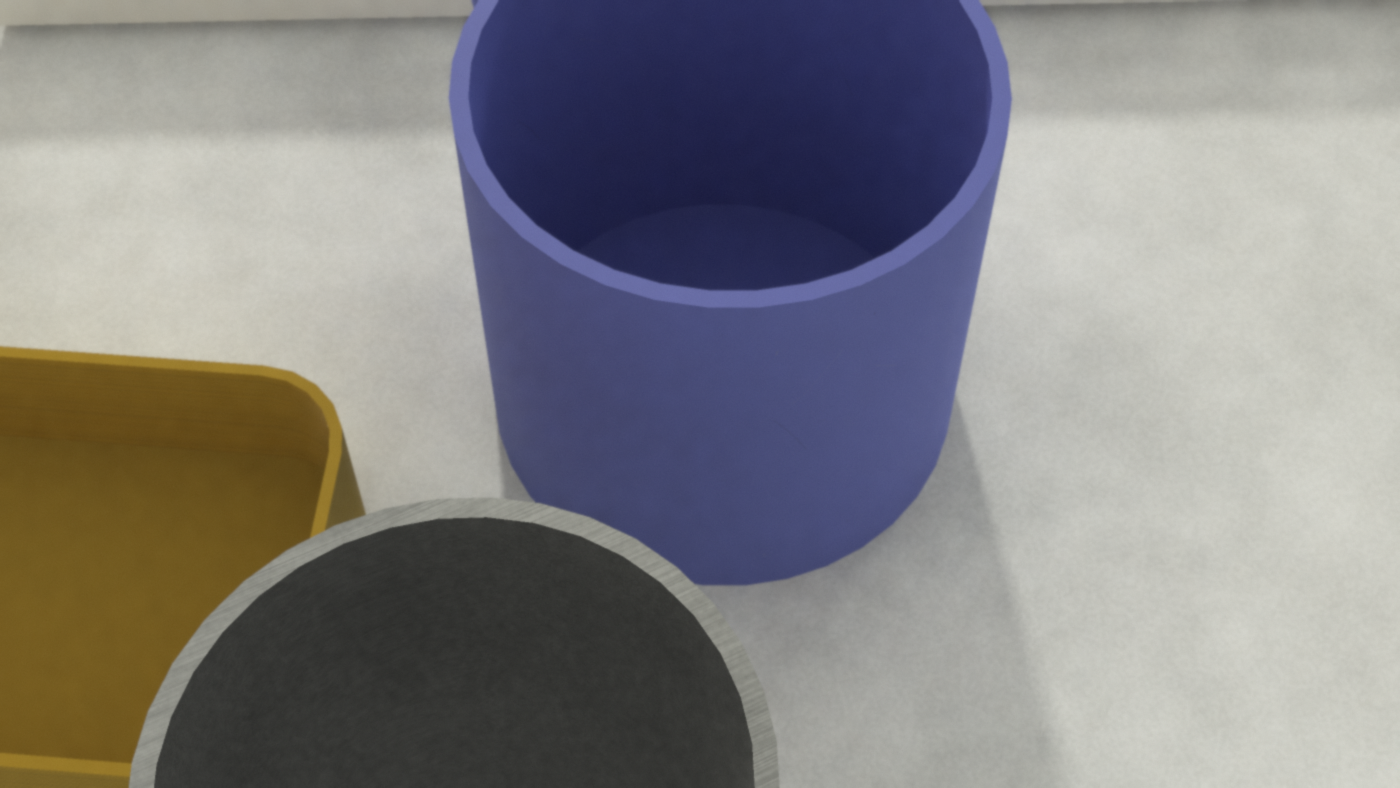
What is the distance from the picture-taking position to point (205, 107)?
0.413m

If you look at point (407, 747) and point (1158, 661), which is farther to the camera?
point (1158, 661)

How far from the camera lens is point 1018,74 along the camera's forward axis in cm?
41.9

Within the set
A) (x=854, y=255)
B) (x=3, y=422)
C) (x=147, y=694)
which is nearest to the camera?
(x=147, y=694)

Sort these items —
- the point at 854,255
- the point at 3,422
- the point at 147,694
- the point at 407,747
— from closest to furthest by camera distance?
the point at 407,747 → the point at 147,694 → the point at 3,422 → the point at 854,255

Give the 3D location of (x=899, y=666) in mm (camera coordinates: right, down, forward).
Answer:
(35, 47, 344)

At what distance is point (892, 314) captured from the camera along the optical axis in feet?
0.968

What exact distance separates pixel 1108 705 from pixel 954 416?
0.206ft

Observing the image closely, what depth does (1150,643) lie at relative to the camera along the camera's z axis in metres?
0.346

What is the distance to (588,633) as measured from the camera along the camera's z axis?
0.272m

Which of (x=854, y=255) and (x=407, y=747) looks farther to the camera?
(x=854, y=255)

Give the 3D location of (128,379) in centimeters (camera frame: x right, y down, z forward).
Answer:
(-10.0, -0.3, 34.5)

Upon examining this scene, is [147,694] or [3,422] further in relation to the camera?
[3,422]

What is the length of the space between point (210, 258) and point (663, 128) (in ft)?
0.311

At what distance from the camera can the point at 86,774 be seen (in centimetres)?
30.1

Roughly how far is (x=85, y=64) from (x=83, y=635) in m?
0.137

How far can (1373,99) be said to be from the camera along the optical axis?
16.36 inches

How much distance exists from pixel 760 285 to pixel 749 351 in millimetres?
94

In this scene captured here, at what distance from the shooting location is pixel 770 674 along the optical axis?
34.3cm

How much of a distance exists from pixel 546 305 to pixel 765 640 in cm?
8.2

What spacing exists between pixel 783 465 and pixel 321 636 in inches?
3.40

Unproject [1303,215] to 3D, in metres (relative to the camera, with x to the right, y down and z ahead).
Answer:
(0.121, -0.036, 0.398)

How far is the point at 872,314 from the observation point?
0.292 m
